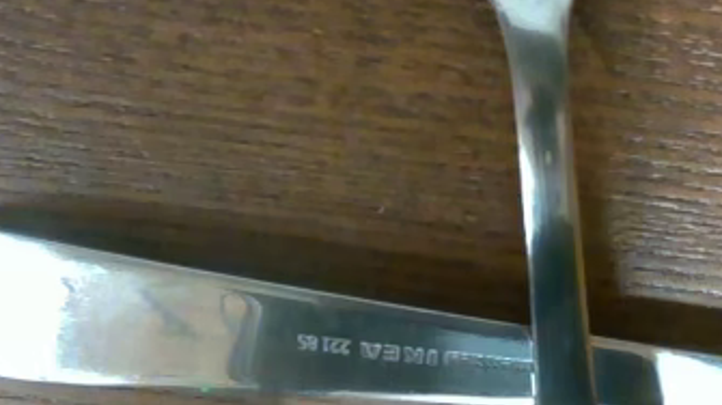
Estimate the distance between the camera and the spot at pixel (343, 255).

Roughly 0.088 m

Camera-to-spot at pixel (272, 171) range?

Roughly 0.086 m

Range to the spot at pixel (289, 26)?

Roughly 0.082 m

For this image, determine the depth of the spot at pixel (343, 322).

Roughly 0.083 m

